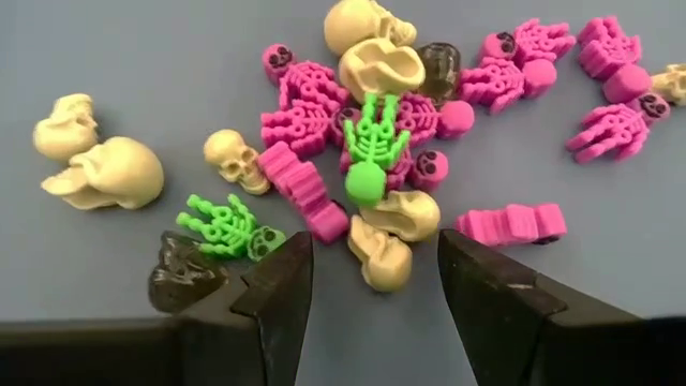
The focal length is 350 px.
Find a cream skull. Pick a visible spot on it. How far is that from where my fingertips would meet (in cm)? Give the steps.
Where the fingertips would meet: pixel (374, 250), depth ≈ 10.9 cm
Cream skull: pixel (113, 176), depth ≈ 10.1 cm
Forward = object depth − fingertip depth = 10.1 − 10.9 = -0.8 cm
Right of the fingertips ≈ -7.7 cm
Down from the fingertips ≈ -2.3 cm
Total distance = √(forward² + right² + down²) = √((-0.8)² + (-7.7)² + (-2.3)²) = 8.1 cm
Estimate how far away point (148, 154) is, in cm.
10.8
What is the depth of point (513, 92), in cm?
12.1
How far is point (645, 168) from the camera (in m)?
0.122
